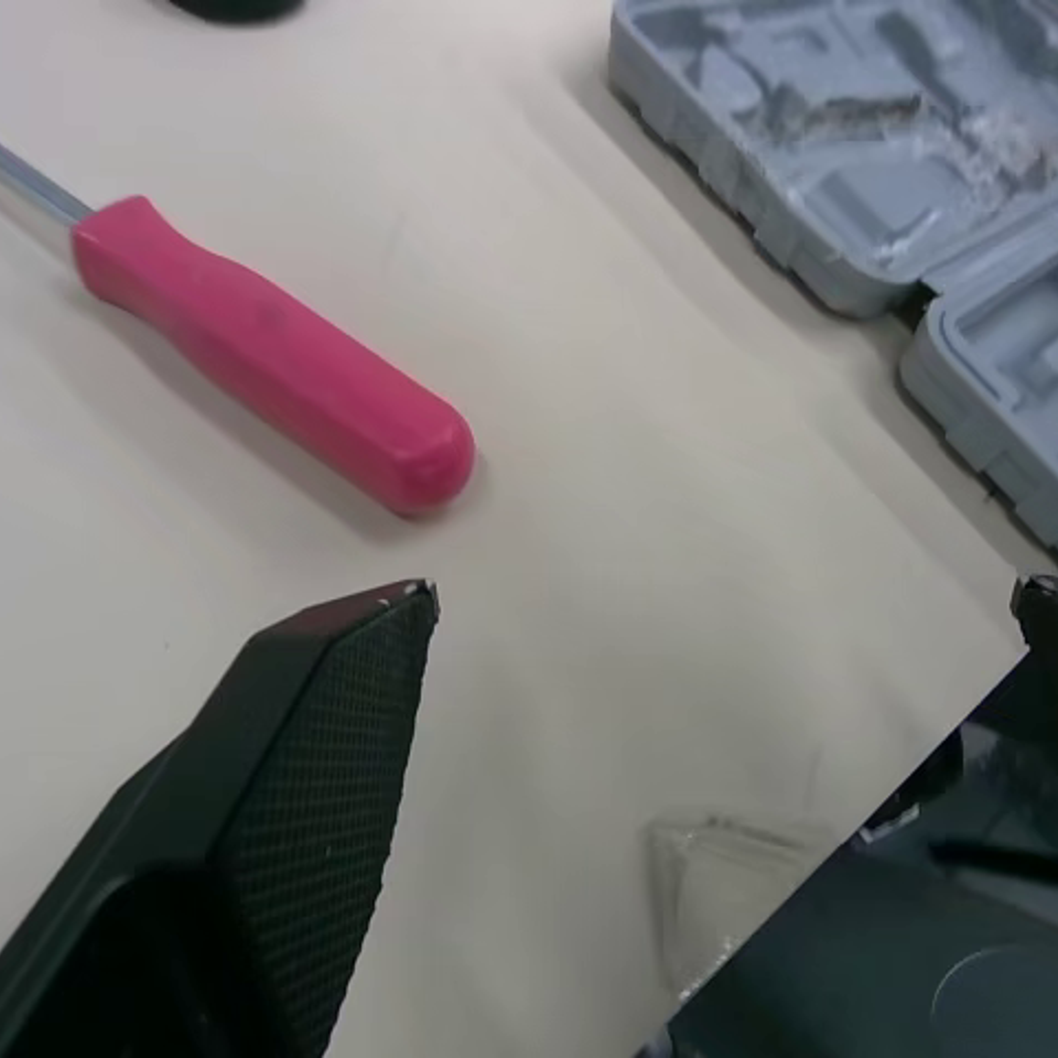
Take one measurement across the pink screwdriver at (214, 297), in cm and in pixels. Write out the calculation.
Actual span ≈ 2.1 cm
Opposite edges: (178, 351), (239, 262)
Apparent span = √((239 − 178)² + (351 − 262)²) = 108 px
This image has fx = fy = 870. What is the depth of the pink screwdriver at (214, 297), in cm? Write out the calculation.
Distance = focal length × actual span / apparent span = 870 × 2.1 / 108 = 16.9 cm
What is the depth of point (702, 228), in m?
0.24
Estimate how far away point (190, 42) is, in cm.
21.6
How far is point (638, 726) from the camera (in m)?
0.17
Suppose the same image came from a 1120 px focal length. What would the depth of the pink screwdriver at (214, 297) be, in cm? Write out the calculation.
Distance = focal length × actual span / apparent span = 1120 × 2.1 / 108 = 21.8 cm
